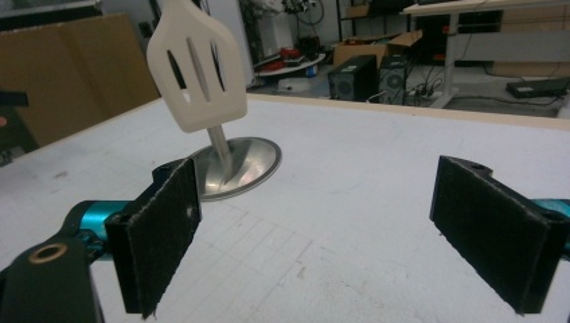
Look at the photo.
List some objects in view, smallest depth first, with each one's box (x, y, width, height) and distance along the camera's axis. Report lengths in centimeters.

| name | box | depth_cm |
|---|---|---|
| white desk | [0, 96, 570, 227] | 24.5 |
| beige slotted spatula | [147, 0, 134, 201] | 28.8 |
| round metal stand | [192, 133, 90, 69] | 36.3 |
| white desk | [403, 0, 167, 108] | 144.7 |
| cardboard box | [492, 5, 78, 72] | 153.4 |
| cardboard box | [0, 15, 159, 132] | 163.1 |
| black electronic device | [379, 55, 28, 50] | 164.9 |
| black electronic device | [505, 77, 65, 21] | 168.3 |
| black electronic device | [328, 55, 50, 46] | 169.3 |
| cardboard box | [333, 31, 89, 36] | 237.7 |
| black electronic device | [297, 36, 23, 25] | 318.0 |

